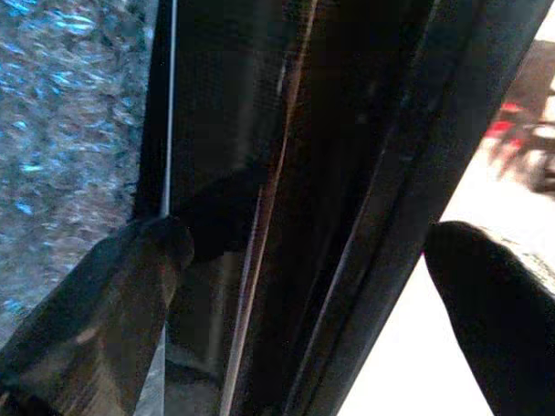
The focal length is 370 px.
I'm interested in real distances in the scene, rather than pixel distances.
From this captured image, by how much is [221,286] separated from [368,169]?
0.055 meters

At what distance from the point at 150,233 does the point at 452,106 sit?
0.232 ft

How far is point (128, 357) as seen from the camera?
0.217ft

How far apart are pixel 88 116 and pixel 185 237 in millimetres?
37

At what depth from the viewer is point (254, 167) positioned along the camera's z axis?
90 millimetres

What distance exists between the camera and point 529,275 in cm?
6.6

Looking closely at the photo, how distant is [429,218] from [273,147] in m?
0.045

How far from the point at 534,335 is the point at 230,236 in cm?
6.9

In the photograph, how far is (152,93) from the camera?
0.083 m

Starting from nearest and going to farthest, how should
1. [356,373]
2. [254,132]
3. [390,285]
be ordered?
[254,132] → [390,285] → [356,373]

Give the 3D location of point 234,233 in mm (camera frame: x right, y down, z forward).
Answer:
(-12, 7, 99)

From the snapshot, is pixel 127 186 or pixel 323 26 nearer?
pixel 323 26

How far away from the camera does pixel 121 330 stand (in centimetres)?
6.3

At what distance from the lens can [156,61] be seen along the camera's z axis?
0.260 ft

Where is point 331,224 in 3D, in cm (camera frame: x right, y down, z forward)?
(1.5, 0.5, 10.0)

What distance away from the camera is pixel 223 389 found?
140mm

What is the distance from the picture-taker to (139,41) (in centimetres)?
7.8

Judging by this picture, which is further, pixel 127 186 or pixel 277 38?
pixel 127 186

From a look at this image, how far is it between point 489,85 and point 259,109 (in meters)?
0.050

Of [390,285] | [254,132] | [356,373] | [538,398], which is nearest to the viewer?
[538,398]

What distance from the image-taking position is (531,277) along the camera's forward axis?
0.214ft

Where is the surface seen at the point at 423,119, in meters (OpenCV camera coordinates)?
(0.032, -0.020, 0.081)
